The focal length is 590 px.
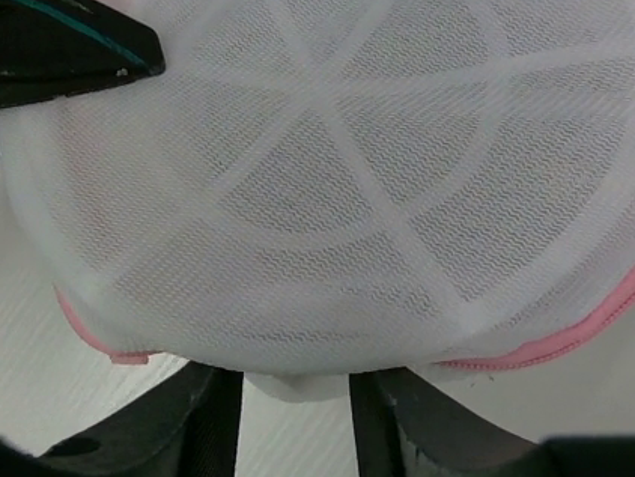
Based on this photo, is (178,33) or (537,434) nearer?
(178,33)

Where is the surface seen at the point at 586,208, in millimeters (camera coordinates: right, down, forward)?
(50, -6, 110)

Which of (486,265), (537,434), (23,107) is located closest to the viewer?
(486,265)

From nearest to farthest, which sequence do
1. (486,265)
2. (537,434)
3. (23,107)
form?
(486,265) < (23,107) < (537,434)

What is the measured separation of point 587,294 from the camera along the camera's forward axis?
108 mm

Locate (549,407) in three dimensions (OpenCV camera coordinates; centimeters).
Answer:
(9.7, 7.0, 24.6)

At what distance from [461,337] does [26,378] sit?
9.17 inches

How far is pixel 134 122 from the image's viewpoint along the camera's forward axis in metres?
0.133

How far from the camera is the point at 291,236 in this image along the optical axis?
11.8cm

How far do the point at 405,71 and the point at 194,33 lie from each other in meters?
0.051

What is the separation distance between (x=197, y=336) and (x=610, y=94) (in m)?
0.093

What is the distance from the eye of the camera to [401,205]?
11.6cm

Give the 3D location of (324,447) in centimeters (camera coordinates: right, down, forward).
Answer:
(0.3, 9.0, 25.0)

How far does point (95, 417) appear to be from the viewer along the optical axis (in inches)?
10.29

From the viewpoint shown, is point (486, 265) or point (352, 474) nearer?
point (486, 265)

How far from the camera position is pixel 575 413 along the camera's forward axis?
0.801 ft

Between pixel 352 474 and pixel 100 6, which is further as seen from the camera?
pixel 352 474

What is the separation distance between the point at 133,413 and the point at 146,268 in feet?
0.121

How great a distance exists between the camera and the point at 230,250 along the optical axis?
0.118m

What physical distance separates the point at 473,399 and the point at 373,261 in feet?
0.524

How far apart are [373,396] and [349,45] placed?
0.252 ft

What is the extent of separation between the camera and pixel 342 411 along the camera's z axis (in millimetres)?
252

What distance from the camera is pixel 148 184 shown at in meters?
0.126
